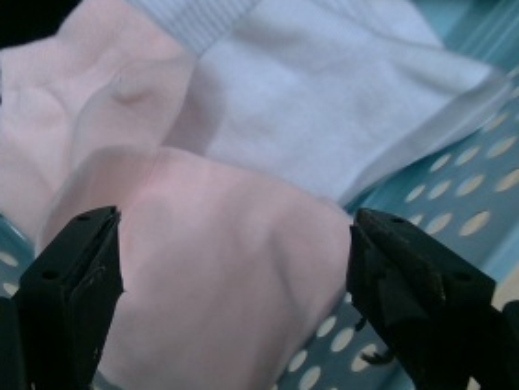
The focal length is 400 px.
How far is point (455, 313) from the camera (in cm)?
6.5
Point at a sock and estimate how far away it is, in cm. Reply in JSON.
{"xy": [232, 241], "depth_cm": 14.1}
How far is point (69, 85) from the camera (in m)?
0.164
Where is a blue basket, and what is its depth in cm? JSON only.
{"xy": [483, 194], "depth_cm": 11.1}
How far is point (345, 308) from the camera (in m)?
0.123
